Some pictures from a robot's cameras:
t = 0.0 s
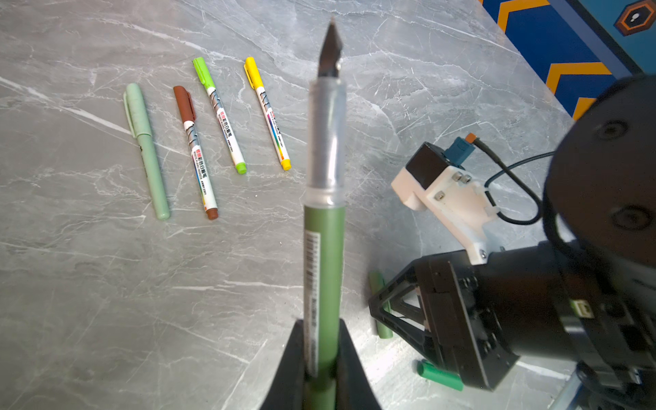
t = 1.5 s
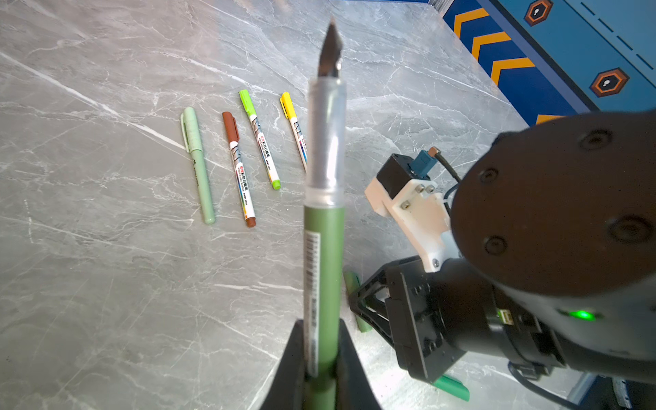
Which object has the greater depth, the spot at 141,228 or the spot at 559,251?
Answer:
spot at 141,228
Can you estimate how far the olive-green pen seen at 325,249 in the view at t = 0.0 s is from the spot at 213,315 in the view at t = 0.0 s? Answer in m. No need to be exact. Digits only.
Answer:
0.18
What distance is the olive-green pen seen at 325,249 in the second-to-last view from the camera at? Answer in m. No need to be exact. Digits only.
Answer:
0.06
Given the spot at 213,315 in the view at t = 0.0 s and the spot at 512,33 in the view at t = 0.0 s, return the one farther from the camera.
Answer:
spot at 512,33 in the view at t = 0.0 s
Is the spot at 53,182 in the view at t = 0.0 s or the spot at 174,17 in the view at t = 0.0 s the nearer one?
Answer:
spot at 53,182 in the view at t = 0.0 s
